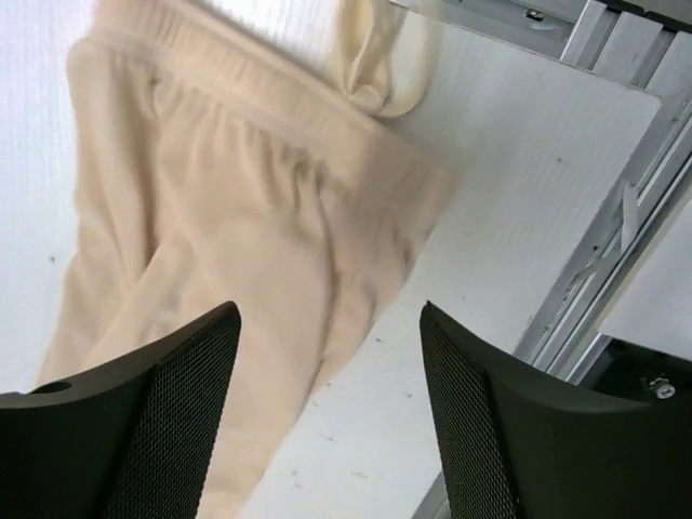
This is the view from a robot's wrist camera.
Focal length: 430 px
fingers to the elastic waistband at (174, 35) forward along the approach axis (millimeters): 134
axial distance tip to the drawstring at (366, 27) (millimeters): 130
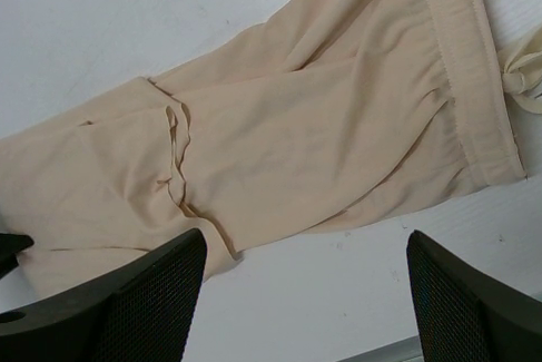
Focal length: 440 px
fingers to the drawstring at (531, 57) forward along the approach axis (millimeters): 153
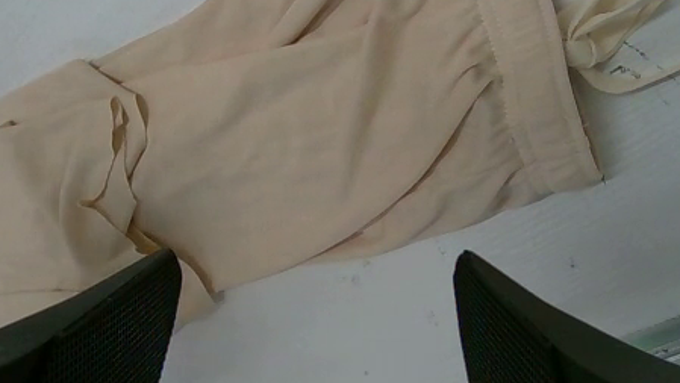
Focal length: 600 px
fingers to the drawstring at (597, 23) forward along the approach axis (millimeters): 151
